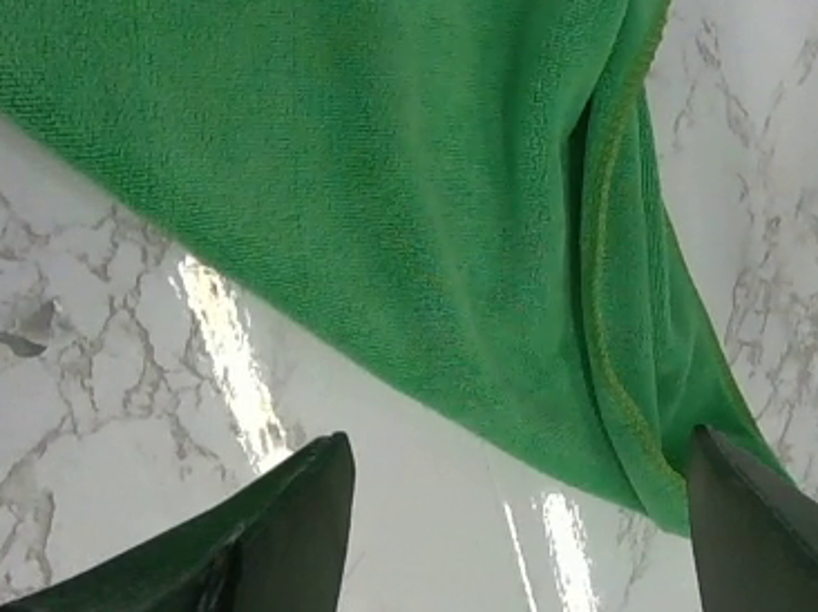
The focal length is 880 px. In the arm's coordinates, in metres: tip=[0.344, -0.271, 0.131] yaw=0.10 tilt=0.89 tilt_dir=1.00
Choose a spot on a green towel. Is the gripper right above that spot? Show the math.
Green towel: at (340, 39)
Where the gripper would land: (255, 335)
Error right in the picture ≈ 0.022 m
Error up in the picture ≈ 0.078 m
Picture right, in the arm's axes = (cos(yaw), sin(yaw)) = (cos(0.10), sin(0.10)) = (0.995, 0.100)
Picture up, in the arm's axes = (-sin(yaw), cos(yaw)) = (-0.100, 0.995)
Move = error right × picture right + error up × picture up = 0.022 × (0.995, 0.100) + 0.078 × (-0.100, 0.995) = (0.014, 0.080) m
Target = tip + move = (0.344, -0.271) + (0.014, 0.080) = (0.358, -0.191) m
Distance to move = √(0.014² + 0.080²) = 0.081 m
Lined up (within 0.02 m)? 0.081 ≥ 0.02, so no
